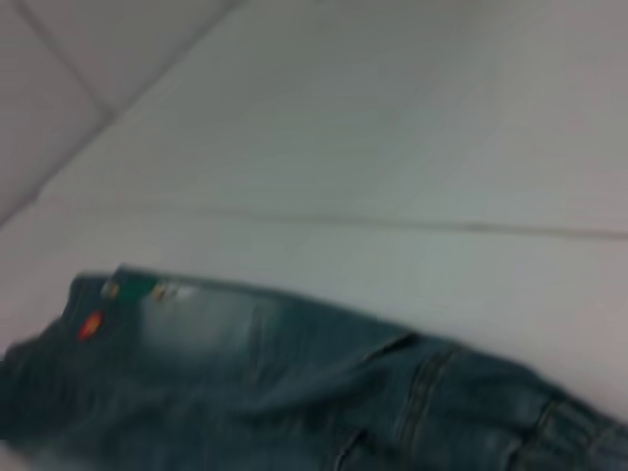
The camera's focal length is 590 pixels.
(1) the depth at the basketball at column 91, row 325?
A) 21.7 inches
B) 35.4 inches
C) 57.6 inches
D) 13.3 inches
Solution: A) 21.7 inches
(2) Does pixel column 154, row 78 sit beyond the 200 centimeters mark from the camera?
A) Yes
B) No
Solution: B) No
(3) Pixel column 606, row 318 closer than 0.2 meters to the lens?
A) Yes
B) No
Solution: B) No
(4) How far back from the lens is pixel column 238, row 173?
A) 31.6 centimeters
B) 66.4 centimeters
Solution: B) 66.4 centimeters
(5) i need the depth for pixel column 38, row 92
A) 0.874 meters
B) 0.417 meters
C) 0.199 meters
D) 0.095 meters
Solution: A) 0.874 meters
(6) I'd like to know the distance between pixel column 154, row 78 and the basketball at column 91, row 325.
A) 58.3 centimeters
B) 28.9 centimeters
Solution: A) 58.3 centimeters
